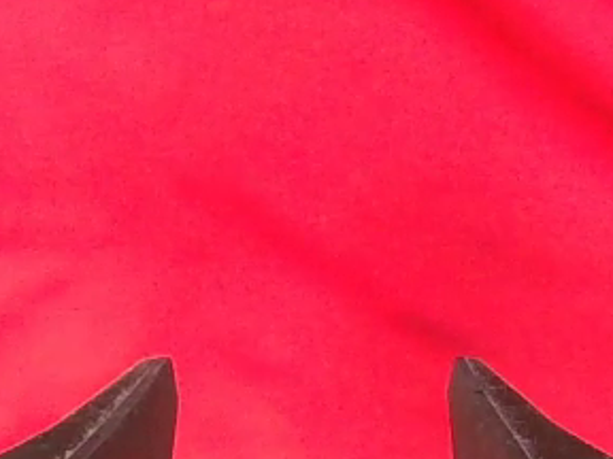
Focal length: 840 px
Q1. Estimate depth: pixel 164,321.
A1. Approximately 214 millimeters.

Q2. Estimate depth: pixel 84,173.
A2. Approximately 208 millimeters.

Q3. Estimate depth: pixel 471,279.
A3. Approximately 188 millimeters.

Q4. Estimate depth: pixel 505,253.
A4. Approximately 184 millimeters.

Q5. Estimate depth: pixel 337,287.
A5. Approximately 198 millimeters.

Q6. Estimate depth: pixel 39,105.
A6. Approximately 206 millimeters.

